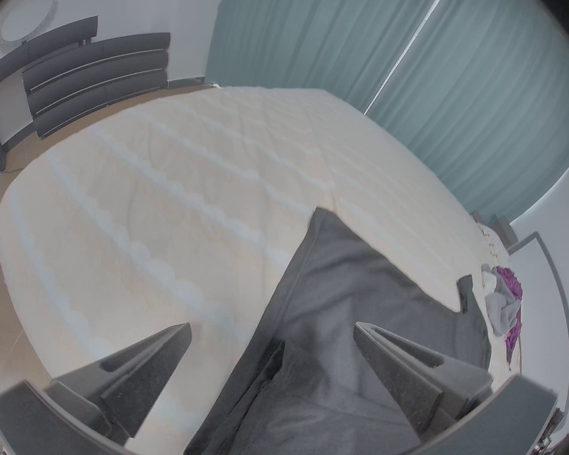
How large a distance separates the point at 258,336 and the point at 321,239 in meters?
0.121

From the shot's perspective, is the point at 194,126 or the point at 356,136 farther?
the point at 356,136

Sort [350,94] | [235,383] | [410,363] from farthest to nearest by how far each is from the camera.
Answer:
[350,94], [235,383], [410,363]

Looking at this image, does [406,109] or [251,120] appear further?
[406,109]

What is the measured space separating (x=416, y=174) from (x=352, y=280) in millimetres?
710

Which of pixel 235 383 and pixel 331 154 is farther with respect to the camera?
pixel 331 154

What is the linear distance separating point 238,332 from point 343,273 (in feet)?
0.399

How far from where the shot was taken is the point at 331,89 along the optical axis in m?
1.195

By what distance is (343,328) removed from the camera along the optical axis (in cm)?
14.9

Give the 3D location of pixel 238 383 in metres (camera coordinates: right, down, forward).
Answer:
(-0.031, 0.110, 0.095)

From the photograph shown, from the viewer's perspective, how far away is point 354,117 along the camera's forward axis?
2.491ft

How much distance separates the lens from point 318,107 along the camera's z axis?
0.598 m

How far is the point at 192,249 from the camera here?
5.60 inches

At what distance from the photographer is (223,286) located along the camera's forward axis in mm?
135

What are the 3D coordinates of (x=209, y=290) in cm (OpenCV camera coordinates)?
(-6.0, 5.0, 12.8)

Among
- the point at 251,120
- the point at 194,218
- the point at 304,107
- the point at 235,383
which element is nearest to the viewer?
the point at 235,383

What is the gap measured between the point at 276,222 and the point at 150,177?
0.507ft

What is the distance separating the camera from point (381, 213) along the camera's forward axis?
0.303 metres

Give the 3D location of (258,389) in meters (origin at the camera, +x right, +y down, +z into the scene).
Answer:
(-0.017, 0.115, 0.095)

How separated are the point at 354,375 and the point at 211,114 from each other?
0.438 meters

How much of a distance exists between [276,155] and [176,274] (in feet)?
0.756

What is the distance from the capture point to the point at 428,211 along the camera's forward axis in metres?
0.444

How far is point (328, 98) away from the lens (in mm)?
862
